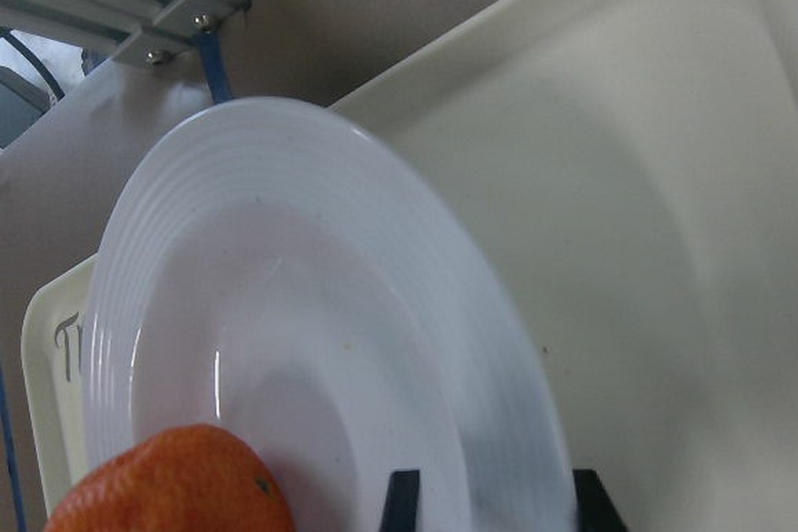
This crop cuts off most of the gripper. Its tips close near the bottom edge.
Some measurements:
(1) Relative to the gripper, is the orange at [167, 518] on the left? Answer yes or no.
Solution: Yes.
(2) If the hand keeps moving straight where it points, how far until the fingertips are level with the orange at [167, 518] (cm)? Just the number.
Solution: 2.3
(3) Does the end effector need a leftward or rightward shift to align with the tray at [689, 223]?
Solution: right
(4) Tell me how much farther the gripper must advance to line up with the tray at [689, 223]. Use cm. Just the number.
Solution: 1.6
